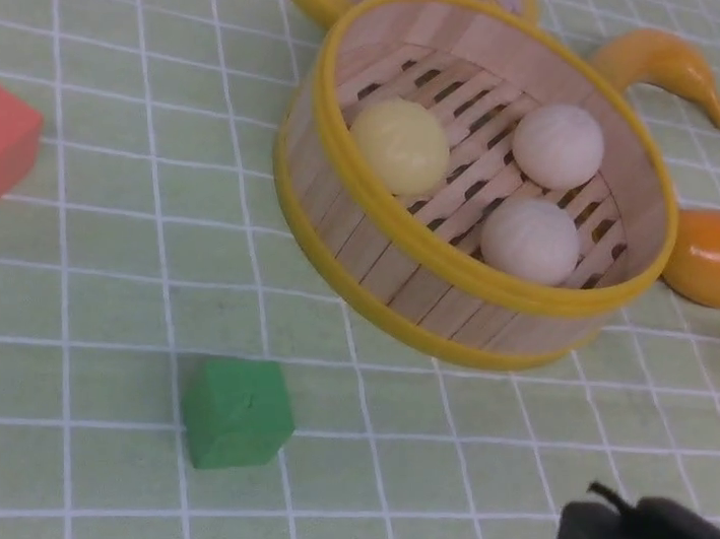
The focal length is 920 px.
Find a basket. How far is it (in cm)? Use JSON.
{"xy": [435, 48], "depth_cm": 56.8}
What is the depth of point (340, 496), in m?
0.424
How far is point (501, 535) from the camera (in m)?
0.448
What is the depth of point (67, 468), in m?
0.381
